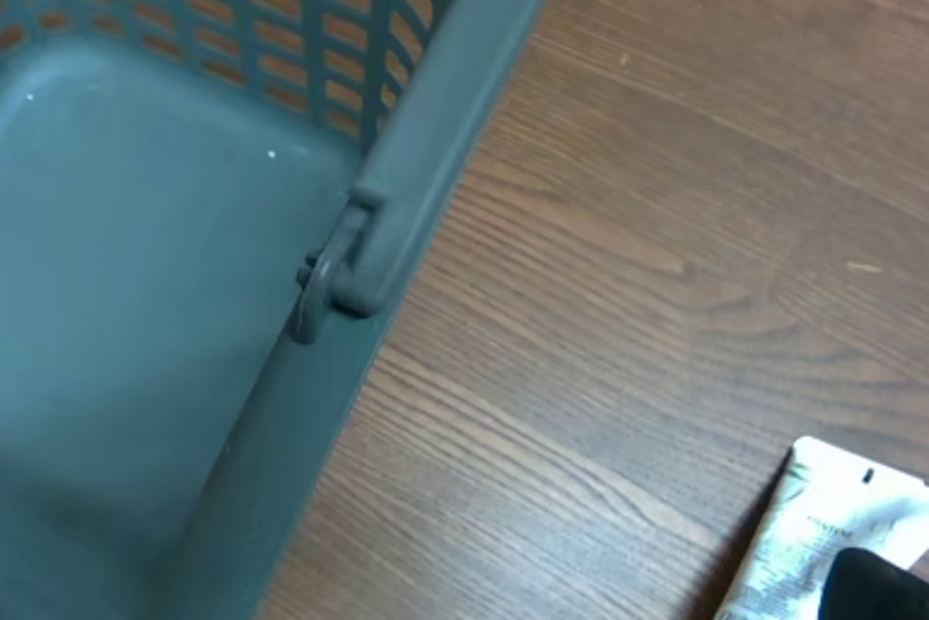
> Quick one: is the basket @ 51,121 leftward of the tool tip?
Yes.
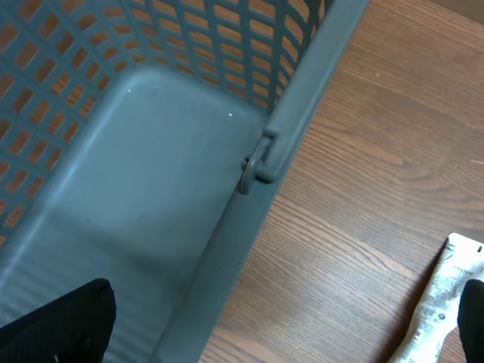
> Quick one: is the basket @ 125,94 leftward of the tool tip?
Yes.
